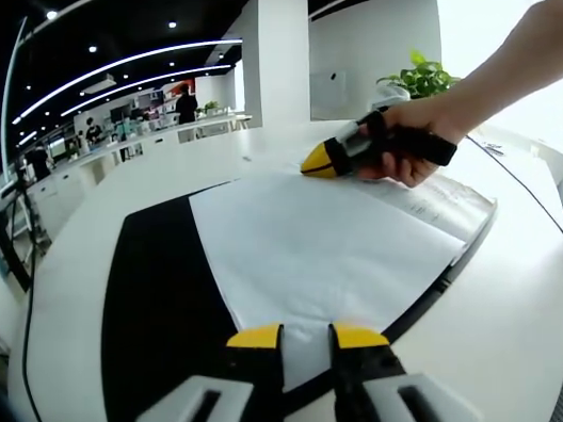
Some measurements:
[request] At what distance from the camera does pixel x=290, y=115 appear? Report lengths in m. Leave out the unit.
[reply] 2.849
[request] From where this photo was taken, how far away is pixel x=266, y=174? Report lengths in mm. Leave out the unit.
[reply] 359
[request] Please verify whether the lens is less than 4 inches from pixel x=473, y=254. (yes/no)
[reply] No
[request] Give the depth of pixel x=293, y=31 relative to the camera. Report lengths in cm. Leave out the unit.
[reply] 229.3
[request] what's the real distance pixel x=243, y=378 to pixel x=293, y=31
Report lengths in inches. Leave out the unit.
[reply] 131.1
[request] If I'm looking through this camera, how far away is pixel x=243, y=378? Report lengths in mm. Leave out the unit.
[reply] 61
